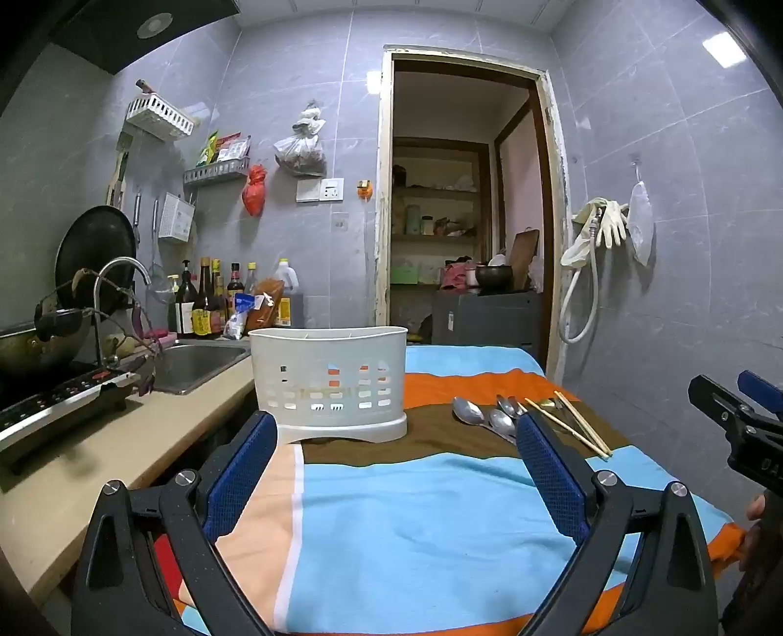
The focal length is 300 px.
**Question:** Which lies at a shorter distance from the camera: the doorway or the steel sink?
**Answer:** The steel sink

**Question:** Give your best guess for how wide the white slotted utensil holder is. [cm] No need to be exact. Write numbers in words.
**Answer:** Eighteen centimetres

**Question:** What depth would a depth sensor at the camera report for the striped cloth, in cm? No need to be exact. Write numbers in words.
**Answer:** Twenty centimetres

